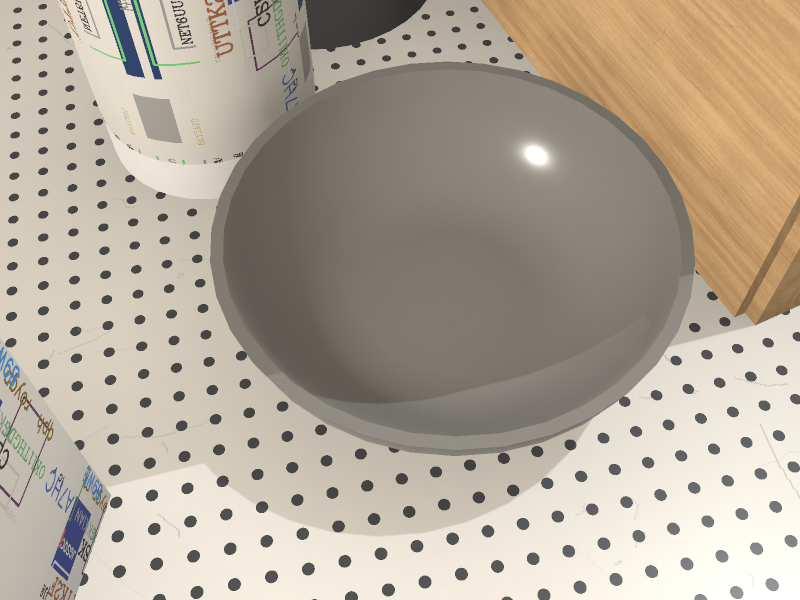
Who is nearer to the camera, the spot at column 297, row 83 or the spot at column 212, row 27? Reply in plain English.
Checking the spot at column 297, row 83 against the spot at column 212, row 27, the one with less depth is the spot at column 212, row 27.
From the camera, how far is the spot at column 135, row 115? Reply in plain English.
The camera sees the spot at column 135, row 115 at a depth of 0.247 m.
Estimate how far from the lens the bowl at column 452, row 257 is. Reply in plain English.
In camera coordinates, the bowl at column 452, row 257 has a depth of 0.254 m.
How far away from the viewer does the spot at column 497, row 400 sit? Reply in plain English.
The spot at column 497, row 400 appears at a camera distance of 0.229 m.
